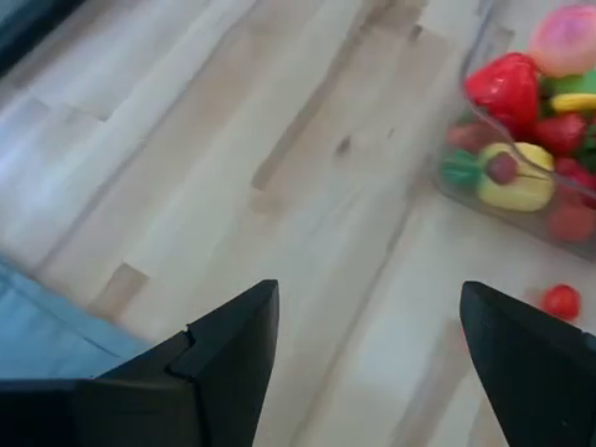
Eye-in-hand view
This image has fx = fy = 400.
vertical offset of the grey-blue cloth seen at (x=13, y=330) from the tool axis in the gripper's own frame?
In the gripper's frame, the grey-blue cloth seen at (x=13, y=330) sits relative to its pointing line, up or down, at 4 in down.
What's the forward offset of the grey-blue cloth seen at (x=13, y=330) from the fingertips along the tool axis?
Looking down the gripper's axis, the fingertips are behind the grey-blue cloth seen at (x=13, y=330) by 5 in.
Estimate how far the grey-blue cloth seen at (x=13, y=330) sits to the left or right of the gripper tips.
The horizontal offset in the image from the tool tip to the grey-blue cloth seen at (x=13, y=330) is 9 in left.
